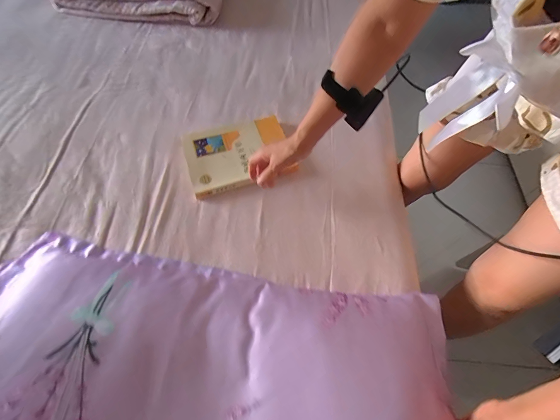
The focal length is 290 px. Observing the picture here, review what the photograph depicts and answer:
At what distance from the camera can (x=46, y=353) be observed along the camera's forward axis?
367 millimetres

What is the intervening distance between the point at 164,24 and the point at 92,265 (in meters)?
0.801

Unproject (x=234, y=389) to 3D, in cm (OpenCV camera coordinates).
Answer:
(-5.9, 23.4, 37.4)

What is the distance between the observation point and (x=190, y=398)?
1.200ft

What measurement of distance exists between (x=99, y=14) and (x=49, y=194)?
62.9 centimetres

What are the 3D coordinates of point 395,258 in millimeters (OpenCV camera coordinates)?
(221, 93, 547)

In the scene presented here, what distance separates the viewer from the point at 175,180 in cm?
63.0

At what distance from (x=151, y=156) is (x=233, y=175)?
0.204 m

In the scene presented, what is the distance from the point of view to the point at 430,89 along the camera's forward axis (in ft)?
1.662

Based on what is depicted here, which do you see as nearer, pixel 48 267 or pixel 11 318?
pixel 11 318

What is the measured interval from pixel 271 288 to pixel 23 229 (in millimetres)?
516

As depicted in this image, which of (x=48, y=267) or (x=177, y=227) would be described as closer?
(x=48, y=267)

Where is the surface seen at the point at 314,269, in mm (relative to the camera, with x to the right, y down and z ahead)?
(66, 113, 545)

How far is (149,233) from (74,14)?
2.541 feet

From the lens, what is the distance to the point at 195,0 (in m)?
0.883

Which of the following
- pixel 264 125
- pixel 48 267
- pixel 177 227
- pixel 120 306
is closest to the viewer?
pixel 120 306

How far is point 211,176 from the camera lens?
621 mm

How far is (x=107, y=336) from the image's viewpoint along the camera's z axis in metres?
0.387

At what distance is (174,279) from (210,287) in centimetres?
6.3

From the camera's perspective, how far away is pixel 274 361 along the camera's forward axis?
1.261 ft

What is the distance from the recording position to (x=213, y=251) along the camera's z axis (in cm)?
55.9

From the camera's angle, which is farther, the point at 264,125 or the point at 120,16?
the point at 120,16

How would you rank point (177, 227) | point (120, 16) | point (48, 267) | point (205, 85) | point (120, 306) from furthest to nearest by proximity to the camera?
1. point (120, 16)
2. point (205, 85)
3. point (177, 227)
4. point (48, 267)
5. point (120, 306)
